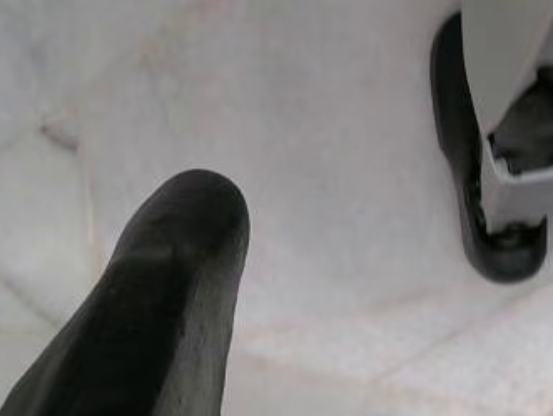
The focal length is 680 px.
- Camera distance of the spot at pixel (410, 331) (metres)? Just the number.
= 0.509
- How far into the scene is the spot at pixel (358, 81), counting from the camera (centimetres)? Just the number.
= 47.9
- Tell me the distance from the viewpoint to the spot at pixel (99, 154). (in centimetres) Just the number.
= 51.9
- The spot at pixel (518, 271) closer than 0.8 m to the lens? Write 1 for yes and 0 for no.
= 1
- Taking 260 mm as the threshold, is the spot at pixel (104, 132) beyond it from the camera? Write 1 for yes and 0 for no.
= 1
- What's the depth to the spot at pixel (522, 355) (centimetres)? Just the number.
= 49.7
